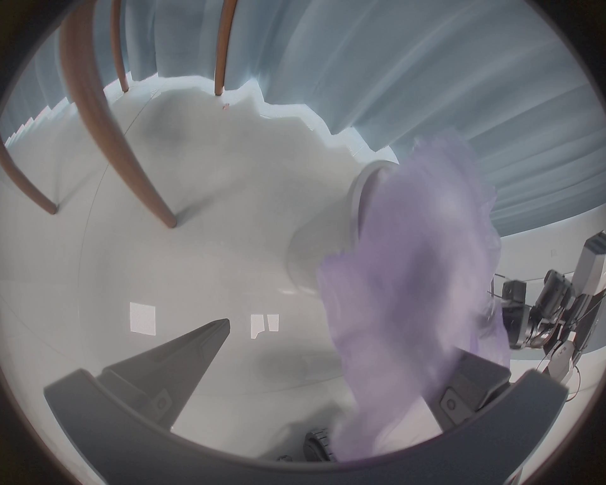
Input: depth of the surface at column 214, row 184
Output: Approximately 318 mm
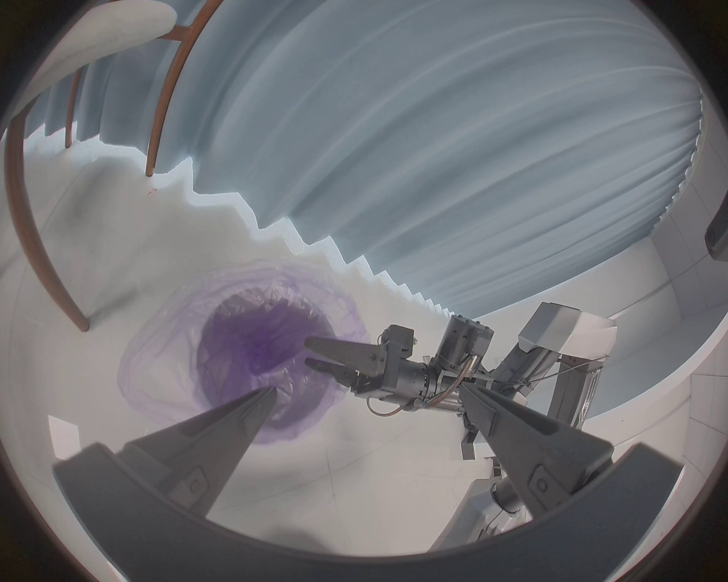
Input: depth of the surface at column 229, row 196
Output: Approximately 504 mm
